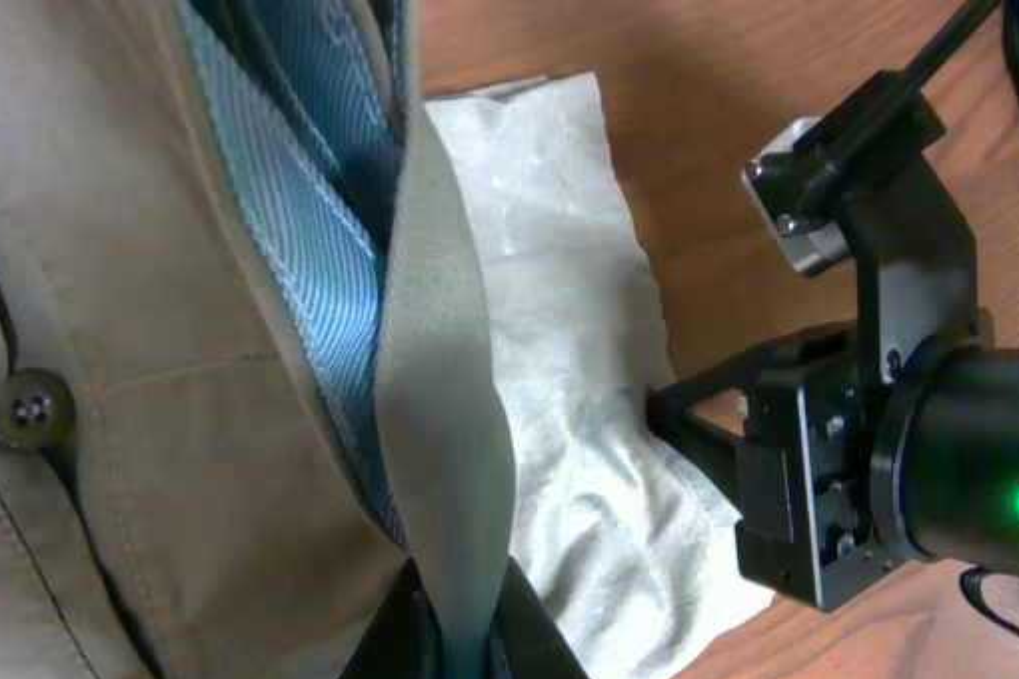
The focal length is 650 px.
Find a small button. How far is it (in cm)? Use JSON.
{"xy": [28, 408], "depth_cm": 21.1}
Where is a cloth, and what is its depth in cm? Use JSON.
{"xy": [624, 556], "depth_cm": 25.9}
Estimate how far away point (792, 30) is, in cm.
34.6
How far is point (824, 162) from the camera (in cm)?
16.5
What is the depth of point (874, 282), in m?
0.166
